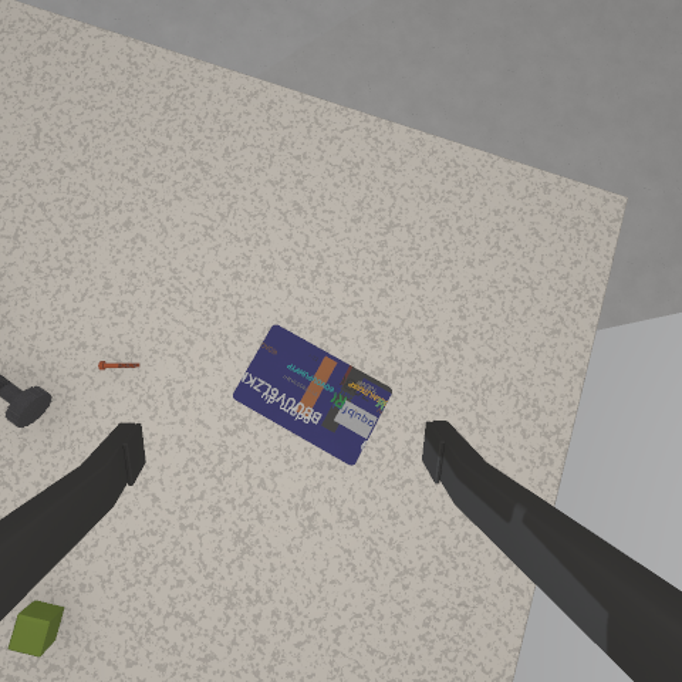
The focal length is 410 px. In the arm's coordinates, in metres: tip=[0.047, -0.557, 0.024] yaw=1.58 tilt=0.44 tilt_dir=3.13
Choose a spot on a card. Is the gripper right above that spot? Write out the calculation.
Card: at (313, 394)
Where the gripper would land: (281, 423)
Error right in the image ≈ 0.020 m
Error up in the image ≈ 0.018 m
Image right, in the arm's axes = (cos(yaw), sin(yaw)) = (cos(1.58), sin(1.58)) = (-0.009, 1.000)
Image up, in the arm's axes = (-sin(yaw), cos(yaw)) = (-1.000, -0.009)
Move = error right × image right + error up × image up = 0.020 × (-0.009, 1.000) + 0.018 × (-1.000, -0.009) = (-0.018, 0.020) m
Target = tip + move = (0.047, -0.557) + (-0.018, 0.020) = (0.029, -0.537) m
Length of the move = √((-0.018)² + 0.020²) = 0.027 m
Lined up (within 0.02 m)? 0.027 ≥ 0.02, so no
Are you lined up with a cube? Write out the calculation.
Cube: at (36, 628)
Where the gripper would land: (281, 423)
Error right in the image ≈ -0.131 m
Error up in the image ≈ -0.105 m
Image right, in the arm's axes = (cos(yaw), sin(yaw)) = (cos(1.58), sin(1.58)) = (-0.009, 1.000)
Image up, in the arm's axes = (-sin(yaw), cos(yaw)) = (-1.000, -0.009)
Move = error right × image right + error up × image up = -0.131 × (-0.009, 1.000) + (-0.105) × (-1.000, -0.009) = (0.106, -0.130) m
Target = tip + move = (0.047, -0.557) + (0.106, -0.130) = (0.153, -0.687) m
Length of the move = √(0.106² + (-0.130)²) = 0.168 m
Lined up (within 0.02 m)? 0.168 ≥ 0.02, so no
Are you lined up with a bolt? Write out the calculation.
Bolt: at (105, 365)
Where the gripper would land: (281, 423)
Error right in the image ≈ -0.108 m
Error up in the image ≈ 0.036 m
Image right, in the arm's axes = (cos(yaw), sin(yaw)) = (cos(1.58), sin(1.58)) = (-0.009, 1.000)
Image up, in the arm's axes = (-sin(yaw), cos(yaw)) = (-1.000, -0.009)
Move = error right × image right + error up × image up = -0.108 × (-0.009, 1.000) + 0.036 × (-1.000, -0.009) = (-0.035, -0.108) m
Target = tip + move = (0.047, -0.557) + (-0.035, -0.108) = (0.012, -0.665) m
Length of the move = √((-0.035)² + (-0.108)²) = 0.114 m
Lined up (within 0.02 m)? 0.114 ≥ 0.02, so no
